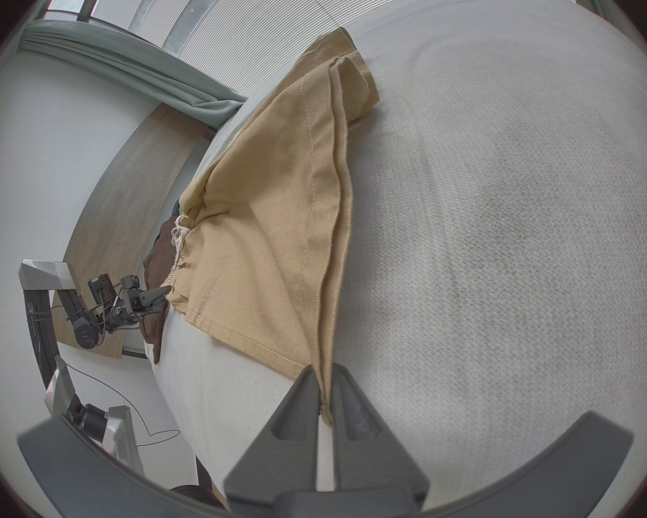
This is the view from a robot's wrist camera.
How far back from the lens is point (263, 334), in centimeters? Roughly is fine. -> Roughly 12 cm.
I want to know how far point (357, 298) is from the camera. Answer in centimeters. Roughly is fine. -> Roughly 9 cm.
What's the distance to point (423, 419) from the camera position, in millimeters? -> Roughly 56 mm.
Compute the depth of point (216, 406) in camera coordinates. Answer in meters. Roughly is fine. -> Roughly 0.15 m.
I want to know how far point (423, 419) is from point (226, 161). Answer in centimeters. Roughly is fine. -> Roughly 22 cm.
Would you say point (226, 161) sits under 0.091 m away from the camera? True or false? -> False.
